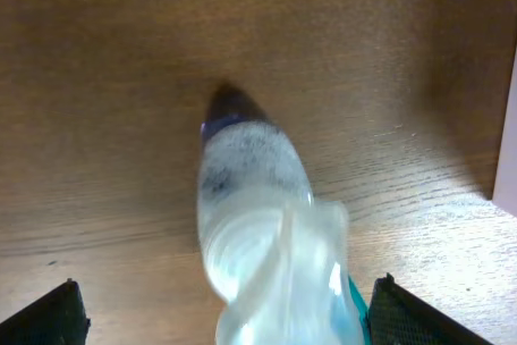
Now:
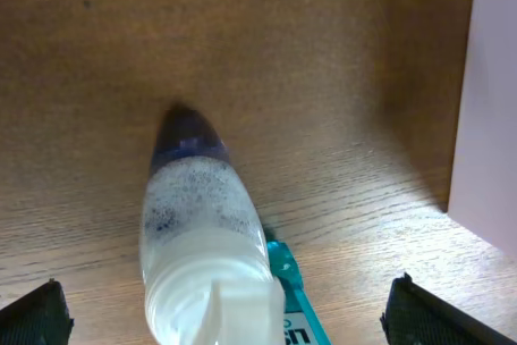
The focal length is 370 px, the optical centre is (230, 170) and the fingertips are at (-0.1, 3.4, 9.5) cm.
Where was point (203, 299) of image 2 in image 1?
[260, 244]
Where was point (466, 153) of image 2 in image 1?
[515, 132]
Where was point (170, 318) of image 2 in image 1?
[228, 263]
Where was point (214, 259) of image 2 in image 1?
[268, 211]
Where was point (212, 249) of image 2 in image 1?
[266, 203]
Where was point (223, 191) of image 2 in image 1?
[276, 153]
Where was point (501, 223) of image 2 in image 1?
out of view
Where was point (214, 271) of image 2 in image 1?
[269, 222]
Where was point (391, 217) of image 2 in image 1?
[433, 202]
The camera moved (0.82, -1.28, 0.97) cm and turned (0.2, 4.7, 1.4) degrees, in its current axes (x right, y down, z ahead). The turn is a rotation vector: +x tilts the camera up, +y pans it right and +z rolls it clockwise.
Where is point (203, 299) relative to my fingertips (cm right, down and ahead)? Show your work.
Same point in image 1: (260, 244)
Lens distortion: small
Corrected for the turn = (260, 244) rotated by (-0.2, -4.7, -1.4) degrees = (231, 245)
Parallax in y = 245 - 299 = -54 px
Pixels from centre = 245 - 170 = 75 px
Depth = (focal length * move down - pixels from centre * move ahead) / parallax = (370 * (-1.28) - 75 * 0.97) / (-54) = (-473.6 - 72.75) / (-54) = -546.35 / (-54) = 10.1 cm
Right of the camera = (x - centre x) * depth / focal length = (203 - 230) * 10.1 / 370 = -0.7 cm
Down from the camera = (y - centre y) * depth / focal length = (299 - 170) * 10.1 / 370 = 3.5 cm
From the fingertips = (right, down, depth) - fingertips = (-0.7, 3.5, 10.1) - (-0.1, 3.4, 9.5) = (-0.6, 0.1, 0.6) cm
Would the fingertips close on that exact spot? yes
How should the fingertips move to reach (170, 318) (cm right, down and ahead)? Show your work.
Same point in image 1: (228, 263)
Lens distortion: small
Corrected for the turn = (228, 263) rotated by (-0.2, -4.7, -1.4) degrees = (200, 265)
Parallax in y = 265 - 318 = -53 px
Pixels from centre = 265 - 170 = 95 px
Depth = (focal length * move down - pixels from centre * move ahead) / parallax = (370 * (-1.28) - 95 * 0.97) / (-53) = (-473.6 - 92.15) / (-53) = -565.75 / (-53) = 10.7 cm
Right of the camera = (x - centre x) * depth / focal length = (170 - 230) * 10.7 / 370 = -1.7 cm
Down from the camera = (y - centre y) * depth / focal length = (318 - 170) * 10.7 / 370 = 4.3 cm
From the fingertips = (right, down, depth) - fingertips = (-1.7, 4.3, 10.7) - (-0.1, 3.4, 9.5) = (-1.6, 0.9, 1.2) cm
Would the fingertips close on that exact spot? maybe
